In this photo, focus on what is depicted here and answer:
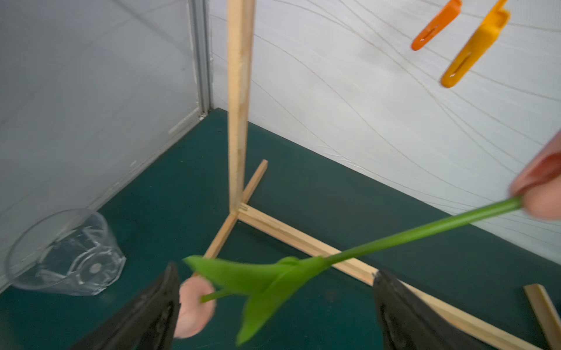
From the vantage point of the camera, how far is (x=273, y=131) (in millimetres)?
543

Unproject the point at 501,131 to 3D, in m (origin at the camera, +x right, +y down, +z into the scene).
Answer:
(0.415, -0.065, 0.362)

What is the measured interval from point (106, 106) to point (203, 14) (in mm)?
255

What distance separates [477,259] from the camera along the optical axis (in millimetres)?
414

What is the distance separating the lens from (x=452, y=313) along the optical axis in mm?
303

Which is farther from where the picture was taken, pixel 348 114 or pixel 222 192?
pixel 348 114

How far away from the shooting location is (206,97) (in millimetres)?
524

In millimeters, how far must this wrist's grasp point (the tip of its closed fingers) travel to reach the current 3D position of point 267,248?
261

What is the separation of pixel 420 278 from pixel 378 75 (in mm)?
367

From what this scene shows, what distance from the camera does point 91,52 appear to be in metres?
0.287

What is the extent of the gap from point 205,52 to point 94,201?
36.2 cm

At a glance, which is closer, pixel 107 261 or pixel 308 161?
pixel 107 261

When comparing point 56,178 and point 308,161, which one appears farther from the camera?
point 308,161

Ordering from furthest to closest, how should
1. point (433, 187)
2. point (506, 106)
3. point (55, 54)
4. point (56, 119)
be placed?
point (433, 187), point (506, 106), point (56, 119), point (55, 54)

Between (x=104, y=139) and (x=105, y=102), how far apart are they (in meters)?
0.062

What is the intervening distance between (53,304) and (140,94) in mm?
329

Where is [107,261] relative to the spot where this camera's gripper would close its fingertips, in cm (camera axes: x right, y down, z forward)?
(-23.2, 6.7, 17.3)

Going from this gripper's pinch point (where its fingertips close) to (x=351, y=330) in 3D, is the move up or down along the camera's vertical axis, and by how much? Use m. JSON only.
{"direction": "down", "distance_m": 0.175}

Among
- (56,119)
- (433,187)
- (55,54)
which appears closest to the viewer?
(55,54)

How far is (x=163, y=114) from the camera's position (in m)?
0.452

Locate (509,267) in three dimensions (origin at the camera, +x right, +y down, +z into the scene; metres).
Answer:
(0.494, 0.195, 0.417)

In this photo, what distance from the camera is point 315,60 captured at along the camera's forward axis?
39.9 centimetres

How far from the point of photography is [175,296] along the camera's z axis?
0.294 feet

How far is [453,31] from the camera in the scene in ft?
1.012

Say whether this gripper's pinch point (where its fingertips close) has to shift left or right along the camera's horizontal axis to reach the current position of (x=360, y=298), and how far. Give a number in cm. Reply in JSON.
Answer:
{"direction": "right", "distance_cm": 13.7}

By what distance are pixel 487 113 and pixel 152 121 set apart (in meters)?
0.659

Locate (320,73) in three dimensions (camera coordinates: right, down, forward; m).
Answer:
(0.089, -0.189, 0.410)
